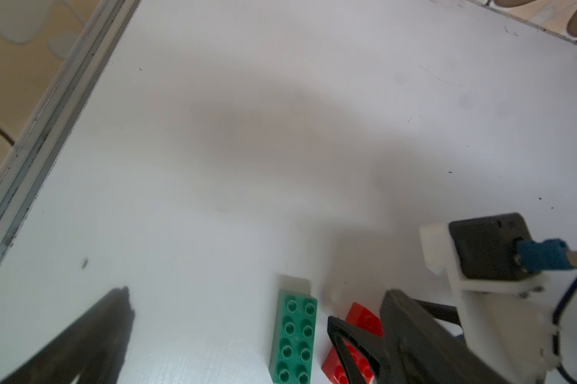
> The gripper tips — how far from the aluminium rail at pixel (20, 167)? Tell me briefly.
It's 29.9 cm.
> In the wrist image, what vertical offset does the green brick at pixel (293, 340) have from the end effector's pointing axis? Tell me briefly.
Go 14.3 cm down.
> Figure out whether the green brick at pixel (293, 340) lies left or right of the hand. Tell me briefly.
Looks like right.
> Measured only along the gripper's pointing direction, how far away from the fingertips is the green brick at pixel (293, 340)? Tell me briefly.
About 6.8 cm.
